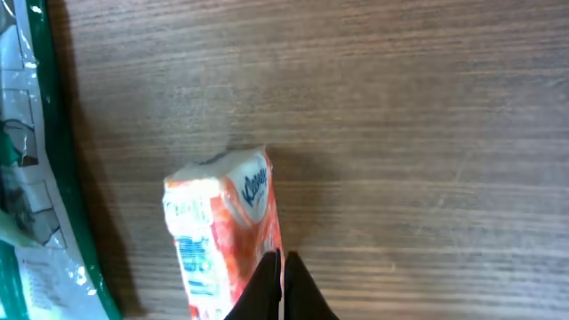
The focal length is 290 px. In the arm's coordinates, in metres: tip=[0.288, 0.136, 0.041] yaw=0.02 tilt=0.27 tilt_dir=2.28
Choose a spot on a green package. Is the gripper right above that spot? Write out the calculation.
Green package: pixel (52, 284)
Spot straight below the gripper: (300, 206)
Gap right in the image: about -0.146 m
Gap up in the image: about -0.055 m
Image right, in the arm's axes = (cos(yaw), sin(yaw)) = (cos(0.02), sin(0.02)) = (1.000, 0.020)
Image up, in the arm's axes = (-sin(yaw), cos(yaw)) = (-0.020, 1.000)
Move = gap right * image right + gap up * image up = -0.146 * (1.000, 0.020) + (-0.055) * (-0.020, 1.000) = (-0.145, -0.058) m
New position = tip + move = (0.288, 0.136) + (-0.145, -0.058) = (0.143, 0.078) m
Distance to move = sqrt((-0.145)^2 + (-0.058)^2) = 0.156 m
Lined up (within 0.02 m)? 0.156 >= 0.02, so no
